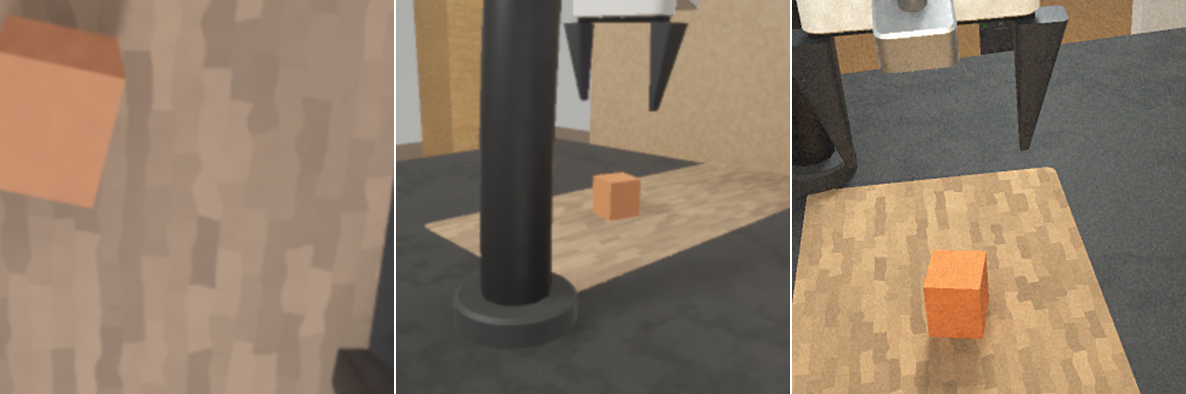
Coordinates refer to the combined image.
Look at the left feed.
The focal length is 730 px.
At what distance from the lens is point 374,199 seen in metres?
0.292

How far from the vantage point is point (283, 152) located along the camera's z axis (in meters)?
0.277

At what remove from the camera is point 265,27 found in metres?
0.254

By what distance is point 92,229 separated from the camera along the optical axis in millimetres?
281
